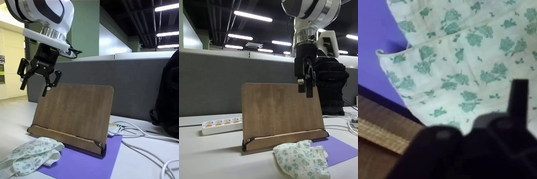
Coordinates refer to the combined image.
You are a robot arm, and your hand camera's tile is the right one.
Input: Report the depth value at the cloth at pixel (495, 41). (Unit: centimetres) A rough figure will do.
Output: The camera is 38 centimetres from the cloth at pixel (495, 41).
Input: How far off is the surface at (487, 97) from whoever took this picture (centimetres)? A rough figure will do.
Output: Maybe 39 centimetres.
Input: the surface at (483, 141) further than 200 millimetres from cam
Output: nope
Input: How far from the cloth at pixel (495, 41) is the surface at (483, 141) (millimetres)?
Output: 268 millimetres
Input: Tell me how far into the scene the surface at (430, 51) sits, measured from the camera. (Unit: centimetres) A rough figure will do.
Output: The camera is 37 centimetres from the surface at (430, 51).
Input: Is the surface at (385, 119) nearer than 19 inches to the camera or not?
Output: yep
